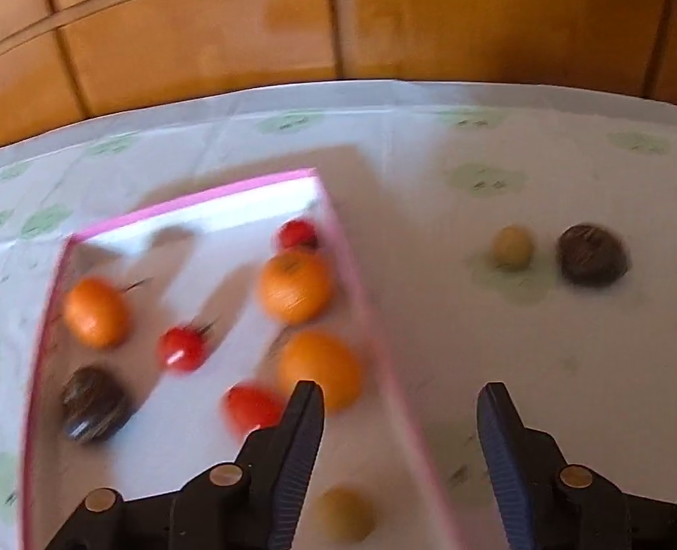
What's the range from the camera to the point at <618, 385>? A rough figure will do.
19 cm, roughly.
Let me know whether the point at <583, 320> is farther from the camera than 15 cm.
Yes
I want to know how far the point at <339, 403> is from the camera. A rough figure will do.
About 18 cm.
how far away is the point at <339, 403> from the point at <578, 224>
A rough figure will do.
approx 19 cm
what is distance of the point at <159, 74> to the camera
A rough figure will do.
It's 48 cm away.
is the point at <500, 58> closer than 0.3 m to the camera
No
